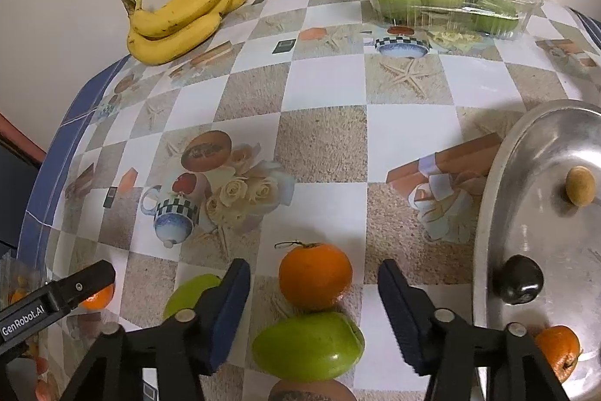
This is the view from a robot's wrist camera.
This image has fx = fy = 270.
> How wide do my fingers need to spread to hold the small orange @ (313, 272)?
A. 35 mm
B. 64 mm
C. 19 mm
A
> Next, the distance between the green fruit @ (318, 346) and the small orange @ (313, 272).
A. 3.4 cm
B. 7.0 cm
A
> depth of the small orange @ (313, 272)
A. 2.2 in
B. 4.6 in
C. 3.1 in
B
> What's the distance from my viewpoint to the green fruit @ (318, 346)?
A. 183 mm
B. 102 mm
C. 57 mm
B
